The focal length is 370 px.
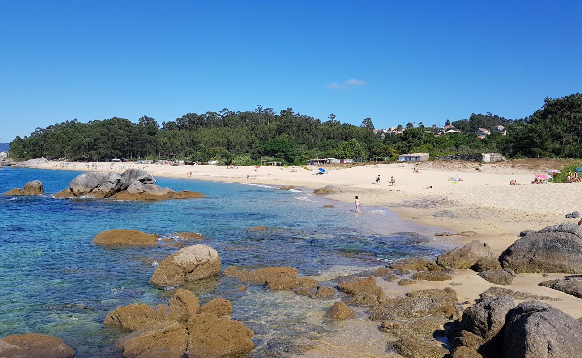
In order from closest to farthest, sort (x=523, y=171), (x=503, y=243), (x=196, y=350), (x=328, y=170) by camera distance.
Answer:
(x=196, y=350) < (x=503, y=243) < (x=523, y=171) < (x=328, y=170)

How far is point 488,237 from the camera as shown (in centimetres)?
1694

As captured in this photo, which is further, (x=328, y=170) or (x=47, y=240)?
(x=328, y=170)

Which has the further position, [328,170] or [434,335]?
[328,170]

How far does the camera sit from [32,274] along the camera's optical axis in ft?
41.2

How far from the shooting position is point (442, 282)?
11367 mm

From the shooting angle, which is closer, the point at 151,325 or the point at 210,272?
the point at 151,325

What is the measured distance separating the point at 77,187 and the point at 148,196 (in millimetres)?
7046

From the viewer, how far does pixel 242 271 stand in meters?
12.5

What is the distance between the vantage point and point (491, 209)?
24359 mm

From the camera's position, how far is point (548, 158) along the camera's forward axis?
50.4 meters

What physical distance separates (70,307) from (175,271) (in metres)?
2.93

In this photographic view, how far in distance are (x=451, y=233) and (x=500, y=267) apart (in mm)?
7111

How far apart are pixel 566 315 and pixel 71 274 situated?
44.6 feet

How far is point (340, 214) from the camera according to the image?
25.8 meters

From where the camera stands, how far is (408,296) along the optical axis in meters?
9.96

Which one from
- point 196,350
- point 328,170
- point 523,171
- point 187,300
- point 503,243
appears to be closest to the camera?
point 196,350

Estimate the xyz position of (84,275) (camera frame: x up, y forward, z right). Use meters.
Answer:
(-3.24, 12.45, -6.93)

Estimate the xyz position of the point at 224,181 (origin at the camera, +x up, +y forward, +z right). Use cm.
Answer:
(-48, 6125, -1107)

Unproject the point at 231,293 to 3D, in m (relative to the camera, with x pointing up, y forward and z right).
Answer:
(-3.35, 10.86, -1.75)

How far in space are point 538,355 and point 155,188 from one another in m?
35.4

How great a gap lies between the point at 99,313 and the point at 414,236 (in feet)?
46.6

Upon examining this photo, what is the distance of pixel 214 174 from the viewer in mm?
74188
